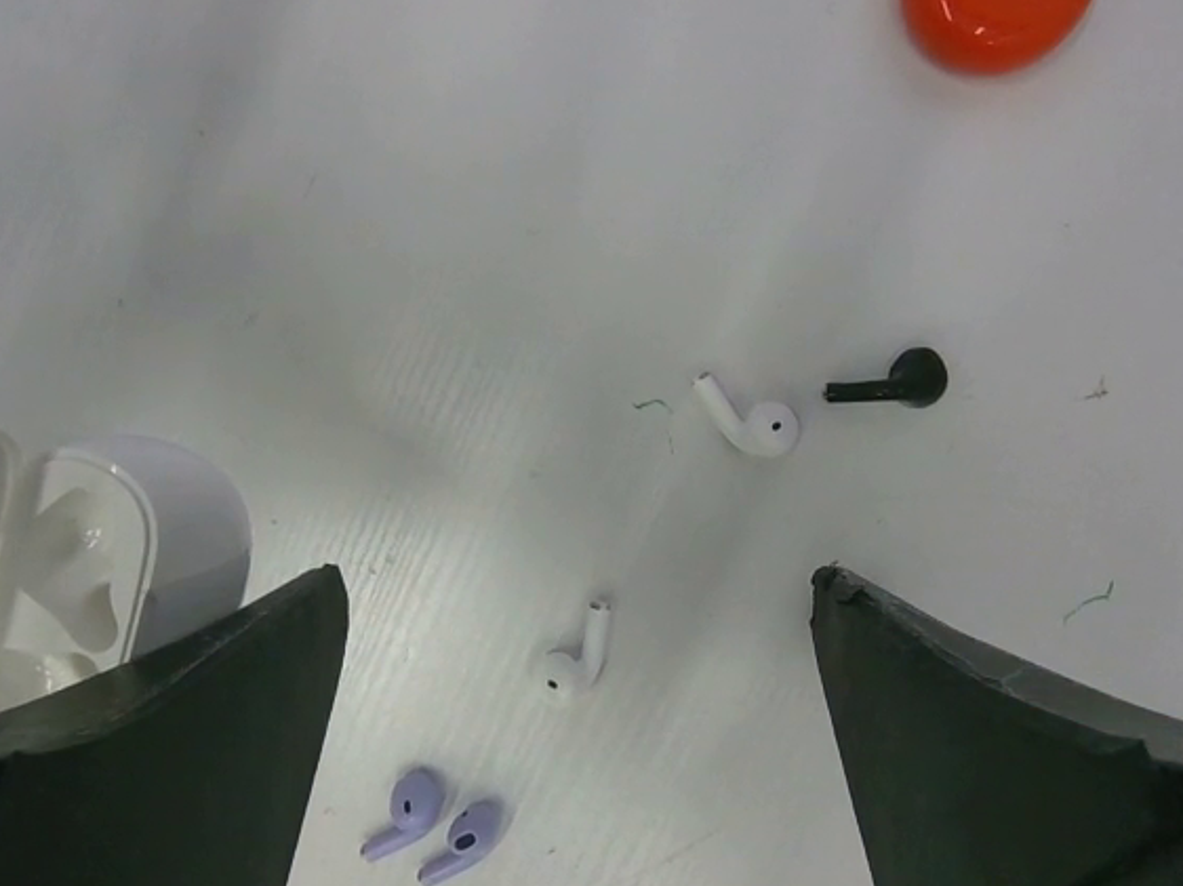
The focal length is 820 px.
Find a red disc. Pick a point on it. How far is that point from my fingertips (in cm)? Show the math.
Where the fingertips would meet: at (577, 584), depth ≈ 14.9 cm
Red disc: at (996, 15), depth ≈ 21.1 cm
Ahead = object depth − fingertip depth = 21.1 − 14.9 = 6.2 cm
Right of the fingertips ≈ 10.8 cm
Down from the fingertips ≈ -14.0 cm
Straight-line distance = √(ahead² + right² + down²) = √(6.2² + 10.8² + (-14.0)²) = 18.7 cm
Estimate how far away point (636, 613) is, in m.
0.241
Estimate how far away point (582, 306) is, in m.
0.240
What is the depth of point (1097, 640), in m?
0.230
